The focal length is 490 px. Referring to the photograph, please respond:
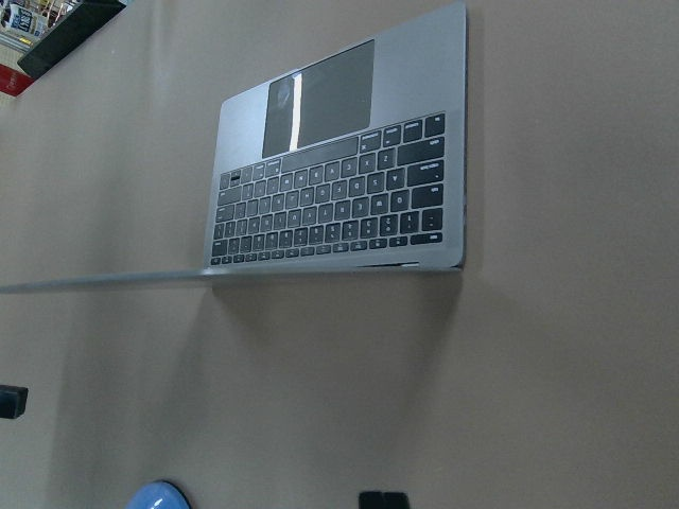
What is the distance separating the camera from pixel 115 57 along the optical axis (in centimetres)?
82.6

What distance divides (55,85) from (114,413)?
0.734 metres

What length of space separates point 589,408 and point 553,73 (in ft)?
0.707

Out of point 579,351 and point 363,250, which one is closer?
point 579,351

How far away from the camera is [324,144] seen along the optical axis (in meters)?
0.444

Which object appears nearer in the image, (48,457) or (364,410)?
(364,410)

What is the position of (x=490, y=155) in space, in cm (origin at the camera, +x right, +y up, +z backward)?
(10.6, 6.9, -34.8)

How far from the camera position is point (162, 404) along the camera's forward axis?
543mm

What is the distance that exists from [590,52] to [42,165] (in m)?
0.978

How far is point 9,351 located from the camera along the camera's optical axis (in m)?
0.876

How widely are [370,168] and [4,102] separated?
123.9 centimetres

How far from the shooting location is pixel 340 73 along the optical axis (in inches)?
17.75

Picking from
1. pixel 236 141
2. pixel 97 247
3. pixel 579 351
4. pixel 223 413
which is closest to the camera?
pixel 579 351

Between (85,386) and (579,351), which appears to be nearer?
(579,351)

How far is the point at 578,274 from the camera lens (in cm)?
29.5

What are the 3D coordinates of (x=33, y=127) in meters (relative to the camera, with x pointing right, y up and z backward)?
(-0.653, 0.266, -1.040)

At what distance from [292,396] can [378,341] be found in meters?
0.101

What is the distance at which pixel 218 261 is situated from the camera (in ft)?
1.689

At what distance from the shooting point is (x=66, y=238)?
31.93 inches

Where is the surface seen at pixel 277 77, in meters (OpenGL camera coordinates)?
(-0.066, 0.182, -0.511)

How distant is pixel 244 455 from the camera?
1.465 ft

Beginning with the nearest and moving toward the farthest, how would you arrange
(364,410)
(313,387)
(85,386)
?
(364,410), (313,387), (85,386)

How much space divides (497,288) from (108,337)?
0.533 metres
